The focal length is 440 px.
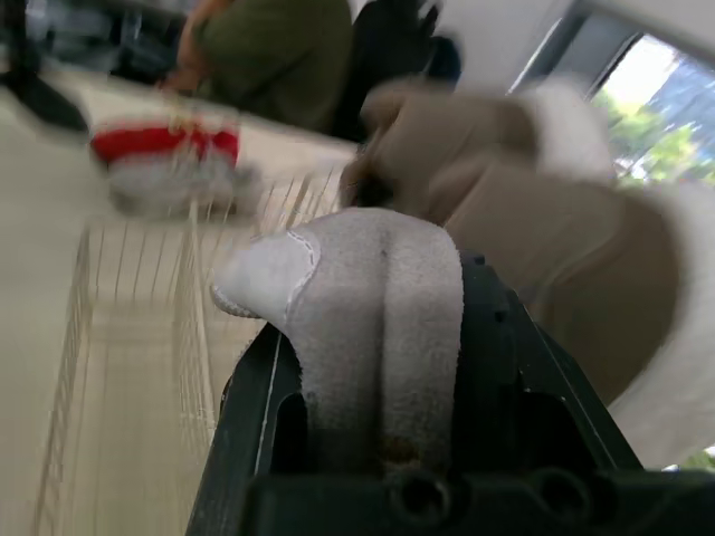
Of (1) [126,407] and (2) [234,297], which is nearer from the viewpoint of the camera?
(2) [234,297]

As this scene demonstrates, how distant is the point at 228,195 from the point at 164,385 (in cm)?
24.6

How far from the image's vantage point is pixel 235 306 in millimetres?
76

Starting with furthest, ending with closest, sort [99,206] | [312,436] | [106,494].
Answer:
[99,206] → [106,494] → [312,436]

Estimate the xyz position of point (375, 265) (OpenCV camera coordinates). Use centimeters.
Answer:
(0.3, 0.0, 6.3)

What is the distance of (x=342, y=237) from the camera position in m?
0.066

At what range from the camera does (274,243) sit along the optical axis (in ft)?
0.227

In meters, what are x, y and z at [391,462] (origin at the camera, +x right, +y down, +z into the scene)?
(0.005, 0.027, 0.061)

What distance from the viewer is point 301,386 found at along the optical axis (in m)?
0.060

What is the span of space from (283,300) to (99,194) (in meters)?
0.462

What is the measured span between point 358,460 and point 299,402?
0.012 metres

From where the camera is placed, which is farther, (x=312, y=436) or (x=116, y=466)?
(x=116, y=466)

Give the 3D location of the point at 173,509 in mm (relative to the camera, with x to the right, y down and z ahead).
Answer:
(-114, 149, 267)

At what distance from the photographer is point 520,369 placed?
64mm

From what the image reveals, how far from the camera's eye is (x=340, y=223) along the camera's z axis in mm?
69

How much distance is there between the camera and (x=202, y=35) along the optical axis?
34.97 inches

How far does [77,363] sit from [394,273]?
339 millimetres

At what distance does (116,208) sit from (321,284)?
45.0cm

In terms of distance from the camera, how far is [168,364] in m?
0.338

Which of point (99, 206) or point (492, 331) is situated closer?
point (492, 331)

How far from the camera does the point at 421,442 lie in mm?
60

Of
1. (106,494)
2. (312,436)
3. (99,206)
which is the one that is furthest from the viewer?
(99,206)

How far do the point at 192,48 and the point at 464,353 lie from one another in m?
1.045
